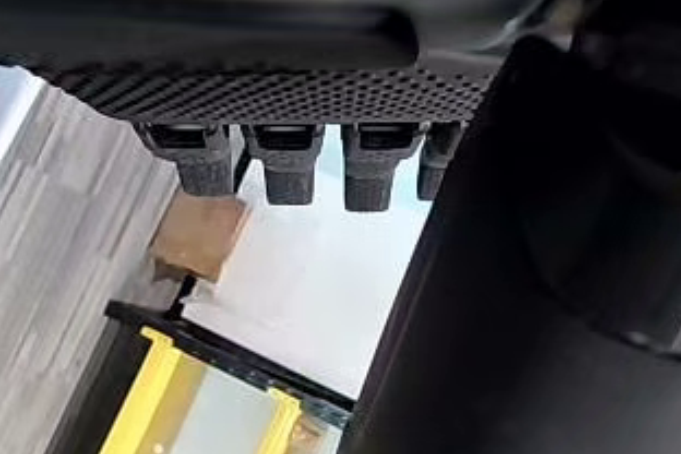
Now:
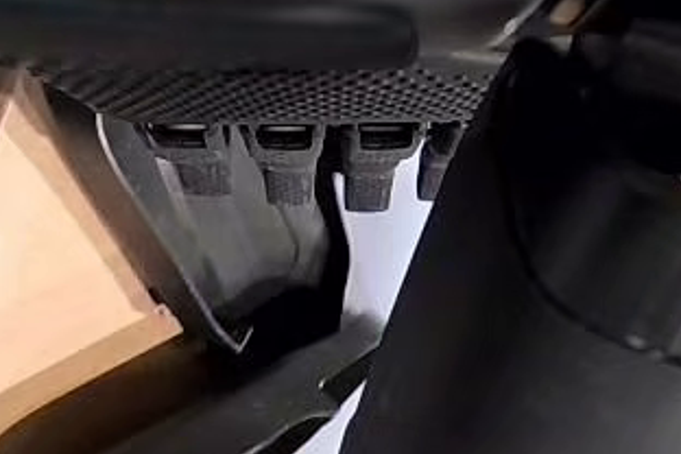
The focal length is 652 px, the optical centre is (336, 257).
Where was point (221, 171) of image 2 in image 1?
on the gripper
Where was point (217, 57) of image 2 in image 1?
on the gripper
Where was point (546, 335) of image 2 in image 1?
on the gripper
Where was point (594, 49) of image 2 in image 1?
on the gripper
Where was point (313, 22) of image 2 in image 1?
on the gripper
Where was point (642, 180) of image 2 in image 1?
on the gripper
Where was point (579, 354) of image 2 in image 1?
on the gripper
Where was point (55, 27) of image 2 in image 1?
on the gripper
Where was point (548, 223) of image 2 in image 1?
on the gripper
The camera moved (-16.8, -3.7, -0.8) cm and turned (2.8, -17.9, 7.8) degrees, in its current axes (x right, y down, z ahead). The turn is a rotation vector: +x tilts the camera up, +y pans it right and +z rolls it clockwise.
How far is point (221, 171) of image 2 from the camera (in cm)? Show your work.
Match in image 1: it moves with the camera, so can't triangulate
Depth by eye ≈ 15.8 cm
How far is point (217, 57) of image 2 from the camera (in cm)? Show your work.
Match in image 1: it moves with the camera, so can't triangulate
Depth by eye ≈ 6.9 cm
